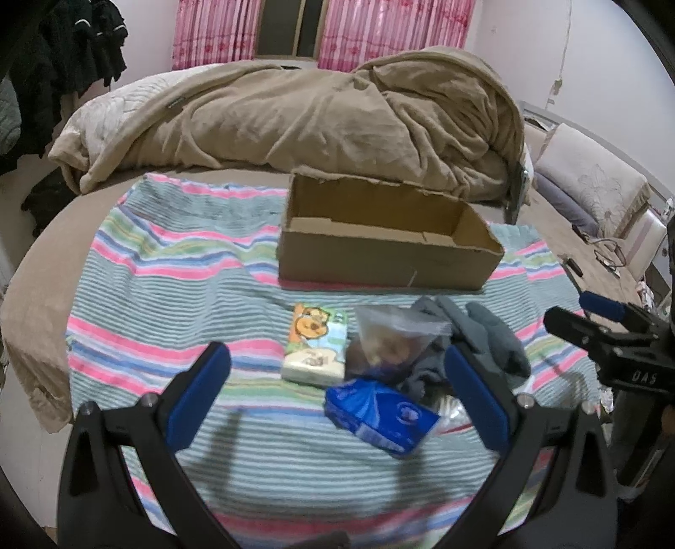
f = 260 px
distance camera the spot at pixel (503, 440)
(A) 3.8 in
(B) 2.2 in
B

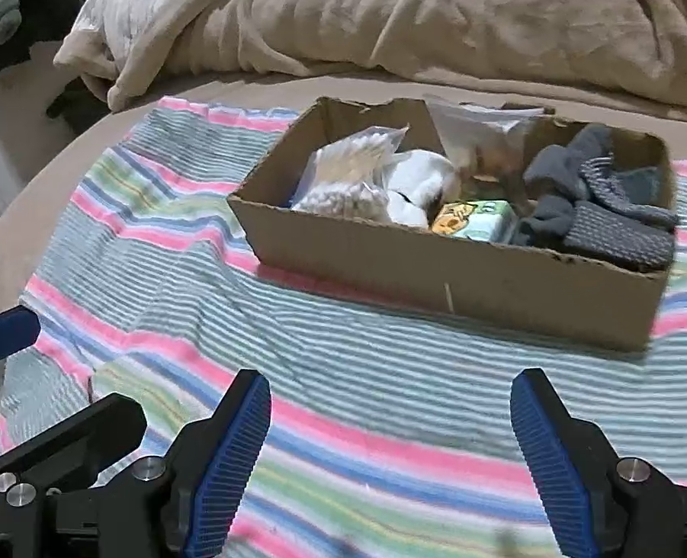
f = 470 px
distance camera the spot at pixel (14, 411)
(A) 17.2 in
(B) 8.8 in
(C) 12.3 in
C

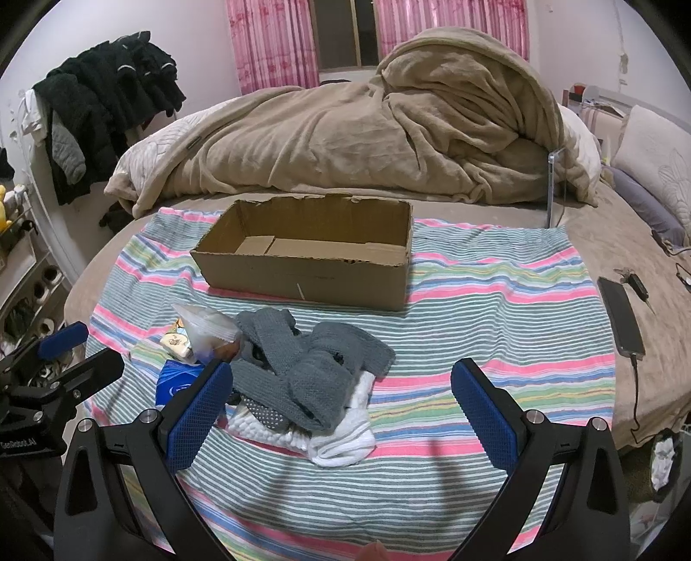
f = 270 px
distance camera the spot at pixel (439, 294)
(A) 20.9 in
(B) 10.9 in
B

